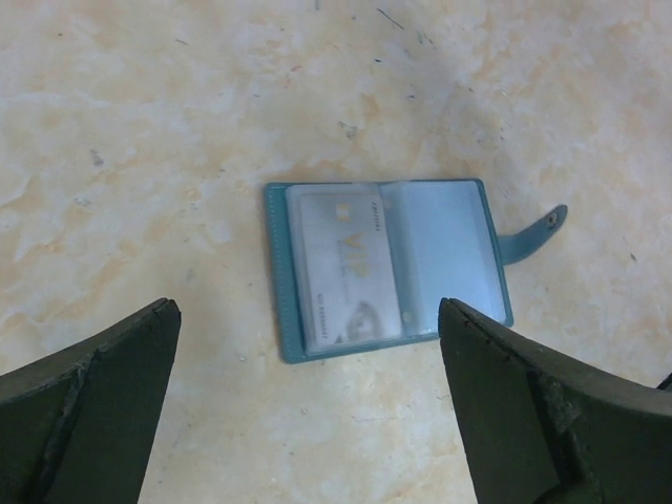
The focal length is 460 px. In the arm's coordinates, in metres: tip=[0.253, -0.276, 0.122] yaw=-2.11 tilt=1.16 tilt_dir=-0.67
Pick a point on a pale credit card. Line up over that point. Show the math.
Pale credit card: pixel (353, 296)
Spot straight below the gripper: (250, 338)
Offset right in the picture ≈ 0.056 m
Offset up in the picture ≈ 0.024 m
Picture right, in the arm's axes = (cos(yaw), sin(yaw)) = (cos(-2.11), sin(-2.11)) = (-0.513, -0.858)
Picture up, in the arm's axes = (-sin(yaw), cos(yaw)) = (0.858, -0.513)
Move = offset right × picture right + offset up × picture up = 0.056 × (-0.513, -0.858) + 0.024 × (0.858, -0.513) = (-0.008, -0.060) m
Target = tip + move = (0.253, -0.276) + (-0.008, -0.060) = (0.245, -0.336) m
Length of the move = √((-0.008)² + (-0.060)²) = 0.061 m
Lined up before the move (within 0.02 m)? 0.061 ≥ 0.02, so no
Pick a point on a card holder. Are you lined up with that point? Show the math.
Card holder: pixel (383, 246)
Spot straight below the gripper: (250, 338)
Offset right in the picture ≈ 0.078 m
Offset up in the picture ≈ 0.056 m
Picture right, in the arm's axes = (cos(yaw), sin(yaw)) = (cos(-2.11), sin(-2.11)) = (-0.513, -0.858)
Picture up, in the arm's axes = (-sin(yaw), cos(yaw)) = (0.858, -0.513)
Move = offset right × picture right + offset up × picture up = 0.078 × (-0.513, -0.858) + 0.056 × (0.858, -0.513) = (0.008, -0.096) m
Target = tip + move = (0.253, -0.276) + (0.008, -0.096) = (0.261, -0.372) m
Length of the move = √(0.008² + (-0.096)²) = 0.096 m
Lined up (within 0.02 m)? 0.096 ≥ 0.02, so no
